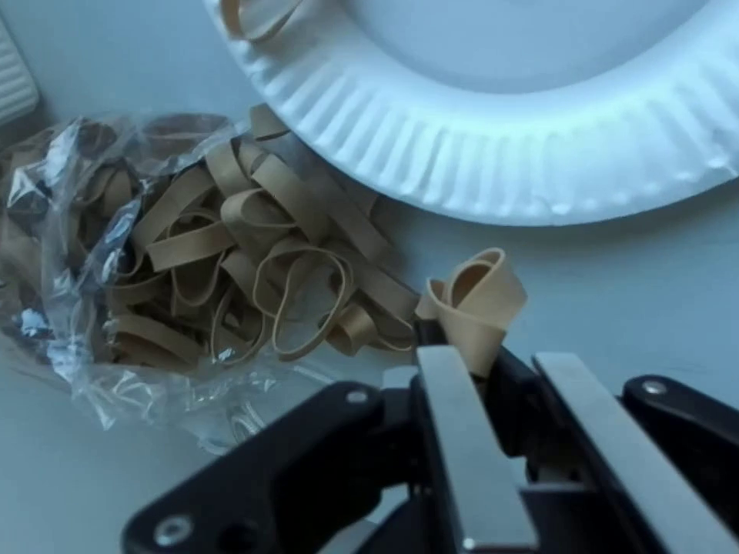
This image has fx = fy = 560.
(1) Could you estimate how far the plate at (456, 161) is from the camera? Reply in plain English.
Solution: I'd say 20.5 centimetres.
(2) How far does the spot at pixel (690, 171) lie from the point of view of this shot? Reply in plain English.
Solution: Somewhere near 17.5 centimetres.
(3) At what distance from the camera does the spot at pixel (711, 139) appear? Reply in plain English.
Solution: Its depth is about 16.9 centimetres.
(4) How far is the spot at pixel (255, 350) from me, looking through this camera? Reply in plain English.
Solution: Close to 31.5 centimetres.
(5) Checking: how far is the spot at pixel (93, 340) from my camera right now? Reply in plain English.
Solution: Roughly 24.5 centimetres from the viewpoint.
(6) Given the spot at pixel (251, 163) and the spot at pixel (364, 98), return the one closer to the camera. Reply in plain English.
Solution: Looks like the spot at pixel (364, 98).
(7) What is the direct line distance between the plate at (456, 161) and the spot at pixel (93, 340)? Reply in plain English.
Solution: Straight line: 17.2 centimetres.
